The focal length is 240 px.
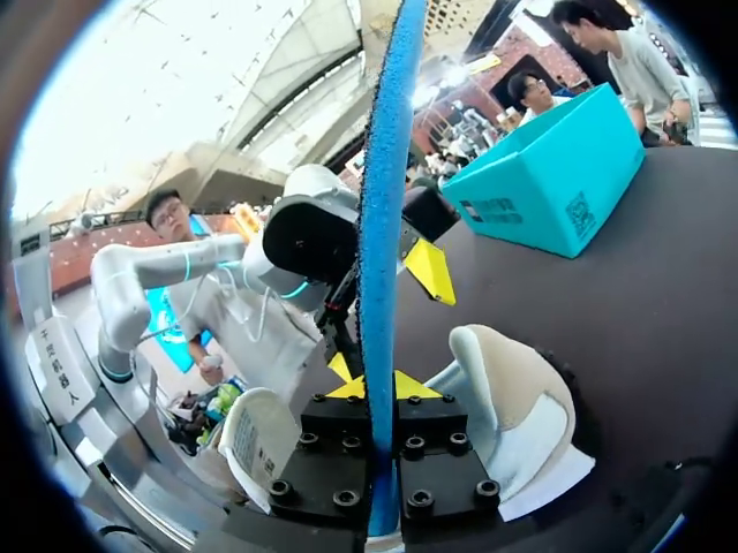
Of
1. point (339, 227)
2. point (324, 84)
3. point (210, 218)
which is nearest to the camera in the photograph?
point (339, 227)

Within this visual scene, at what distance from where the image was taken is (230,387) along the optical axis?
5.217 feet

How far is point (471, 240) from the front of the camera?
1.815ft

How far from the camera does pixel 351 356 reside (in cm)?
18.8

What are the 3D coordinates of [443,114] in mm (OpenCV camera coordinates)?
(1557, -4517, 5217)

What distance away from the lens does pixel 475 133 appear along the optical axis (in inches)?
140.06

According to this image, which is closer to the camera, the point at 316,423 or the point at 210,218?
the point at 316,423

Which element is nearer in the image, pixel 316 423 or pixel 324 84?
pixel 316 423

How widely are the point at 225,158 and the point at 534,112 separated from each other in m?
6.13

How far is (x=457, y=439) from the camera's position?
65mm

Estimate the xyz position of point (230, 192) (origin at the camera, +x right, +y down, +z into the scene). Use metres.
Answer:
(-4.154, -2.428, 5.220)

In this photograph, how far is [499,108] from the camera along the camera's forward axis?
433.3cm

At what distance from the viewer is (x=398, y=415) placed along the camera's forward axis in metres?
0.07

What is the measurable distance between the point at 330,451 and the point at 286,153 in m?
7.34

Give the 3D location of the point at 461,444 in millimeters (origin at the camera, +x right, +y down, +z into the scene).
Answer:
(24, 50, 61)

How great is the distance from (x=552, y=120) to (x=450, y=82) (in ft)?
21.70

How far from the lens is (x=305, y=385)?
60.1cm

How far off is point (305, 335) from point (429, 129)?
669.7 cm

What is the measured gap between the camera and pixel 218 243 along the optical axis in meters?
0.56

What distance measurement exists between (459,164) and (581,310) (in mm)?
5281

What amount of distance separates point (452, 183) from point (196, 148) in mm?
5725

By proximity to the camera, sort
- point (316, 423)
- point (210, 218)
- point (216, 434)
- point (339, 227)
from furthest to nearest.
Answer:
1. point (210, 218)
2. point (216, 434)
3. point (339, 227)
4. point (316, 423)
